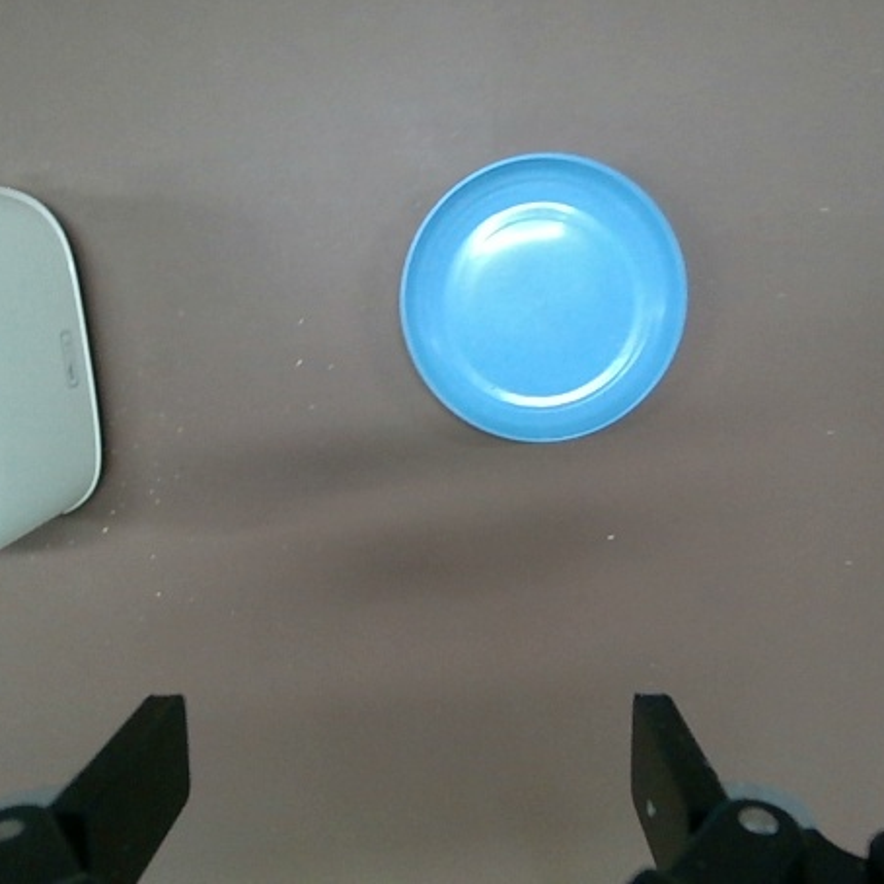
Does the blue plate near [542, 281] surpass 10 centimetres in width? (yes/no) yes
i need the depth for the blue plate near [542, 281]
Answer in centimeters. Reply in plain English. 53.7 centimetres or so.
